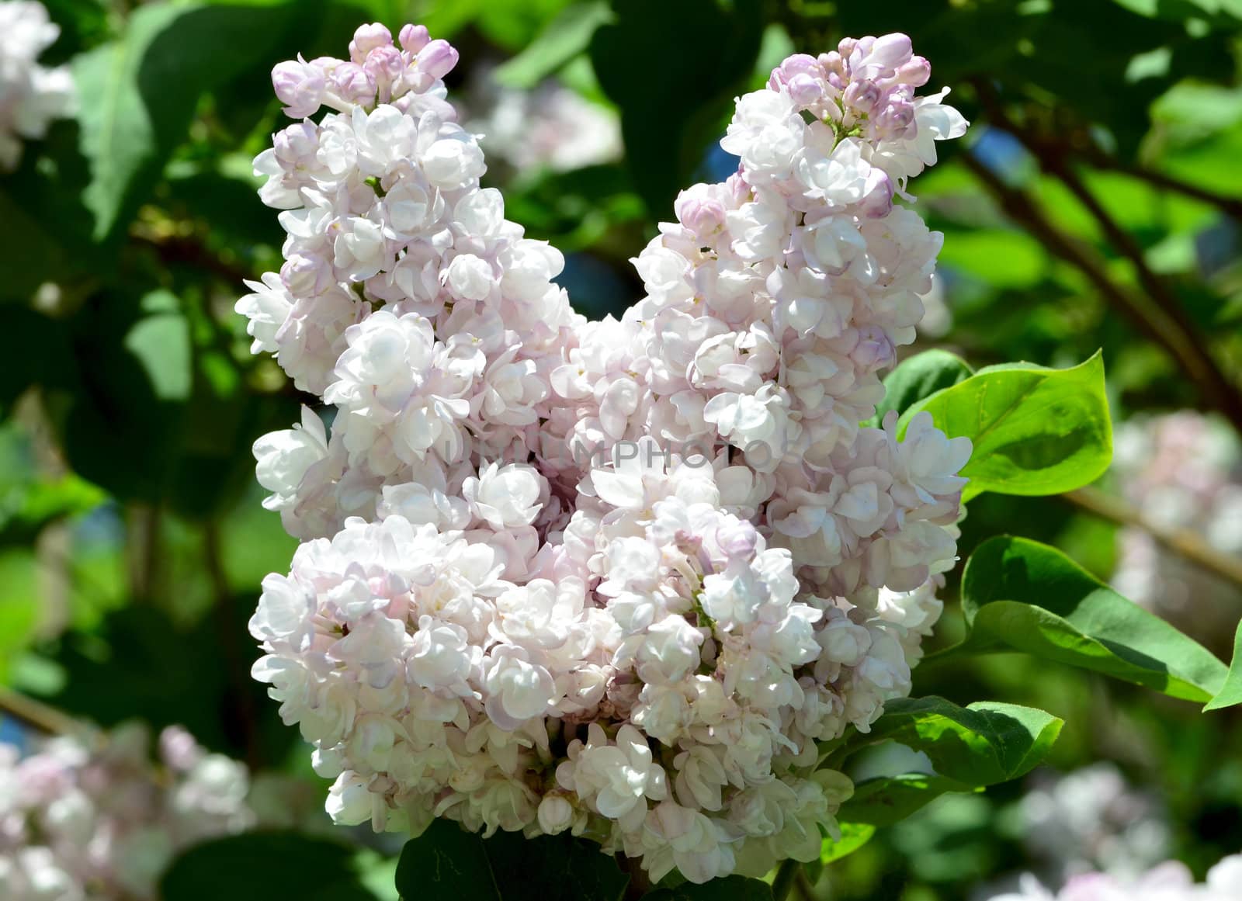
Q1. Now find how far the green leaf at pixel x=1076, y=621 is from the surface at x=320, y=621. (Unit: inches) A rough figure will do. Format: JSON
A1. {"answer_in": 7}

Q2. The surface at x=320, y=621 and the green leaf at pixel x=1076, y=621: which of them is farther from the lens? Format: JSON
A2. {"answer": "green leaf at pixel x=1076, y=621"}

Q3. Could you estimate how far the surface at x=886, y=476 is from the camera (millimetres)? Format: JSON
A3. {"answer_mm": 389}

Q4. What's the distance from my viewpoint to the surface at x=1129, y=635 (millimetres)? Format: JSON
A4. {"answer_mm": 453}

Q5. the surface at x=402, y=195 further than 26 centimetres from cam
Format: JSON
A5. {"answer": true}

